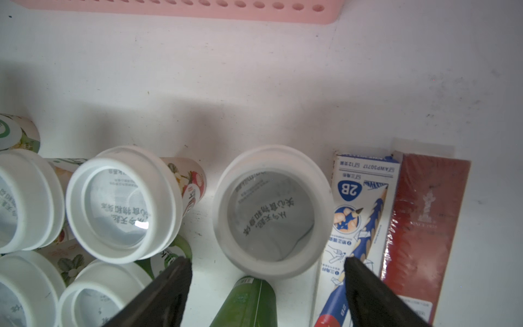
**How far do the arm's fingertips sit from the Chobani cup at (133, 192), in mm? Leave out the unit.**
94

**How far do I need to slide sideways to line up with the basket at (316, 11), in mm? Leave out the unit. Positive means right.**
+40

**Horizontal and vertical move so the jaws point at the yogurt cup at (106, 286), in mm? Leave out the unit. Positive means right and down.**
[-101, +32]

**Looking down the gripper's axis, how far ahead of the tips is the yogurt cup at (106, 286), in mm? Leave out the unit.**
9

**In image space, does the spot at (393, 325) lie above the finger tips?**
no

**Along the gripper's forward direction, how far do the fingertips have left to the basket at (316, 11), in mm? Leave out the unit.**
107

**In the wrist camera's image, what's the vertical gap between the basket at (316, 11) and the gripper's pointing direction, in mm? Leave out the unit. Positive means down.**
-121

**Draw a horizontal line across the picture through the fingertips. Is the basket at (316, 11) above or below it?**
above

